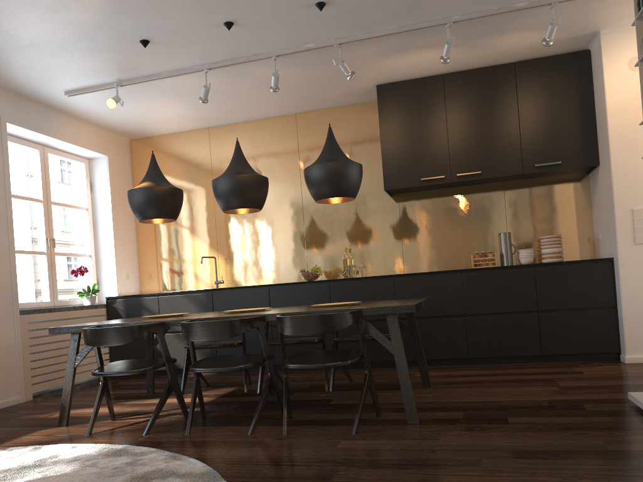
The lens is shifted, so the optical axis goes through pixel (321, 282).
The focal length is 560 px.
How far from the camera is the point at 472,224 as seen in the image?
5.74m

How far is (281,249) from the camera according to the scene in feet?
20.6

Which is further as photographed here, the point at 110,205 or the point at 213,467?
the point at 110,205

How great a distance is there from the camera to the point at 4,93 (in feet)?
16.2

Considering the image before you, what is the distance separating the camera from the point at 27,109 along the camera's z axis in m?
5.20

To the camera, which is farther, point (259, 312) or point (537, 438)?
point (259, 312)

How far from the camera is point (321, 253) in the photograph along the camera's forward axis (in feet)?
20.2

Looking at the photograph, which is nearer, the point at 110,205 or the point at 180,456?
the point at 180,456

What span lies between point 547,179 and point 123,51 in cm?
407

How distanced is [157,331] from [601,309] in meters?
3.70

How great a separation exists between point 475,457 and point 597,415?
1.00 meters

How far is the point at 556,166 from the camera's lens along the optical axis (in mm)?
5087

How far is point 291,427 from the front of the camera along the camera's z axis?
328cm

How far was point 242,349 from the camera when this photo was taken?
5.66 metres

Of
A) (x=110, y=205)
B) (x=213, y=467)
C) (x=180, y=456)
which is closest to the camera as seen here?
(x=213, y=467)

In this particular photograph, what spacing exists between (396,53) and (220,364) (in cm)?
314

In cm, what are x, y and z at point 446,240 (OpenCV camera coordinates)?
(130, -44, 581)

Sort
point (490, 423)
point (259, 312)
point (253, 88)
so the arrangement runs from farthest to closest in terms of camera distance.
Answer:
point (253, 88) > point (259, 312) > point (490, 423)

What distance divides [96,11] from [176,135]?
2869 mm

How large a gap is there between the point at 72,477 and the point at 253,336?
10.1ft

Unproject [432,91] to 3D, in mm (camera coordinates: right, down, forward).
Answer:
(1077, -1845, 5367)

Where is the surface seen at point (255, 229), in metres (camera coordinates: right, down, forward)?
(-0.75, -0.61, 6.36)

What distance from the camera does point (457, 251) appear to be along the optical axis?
5.79 m
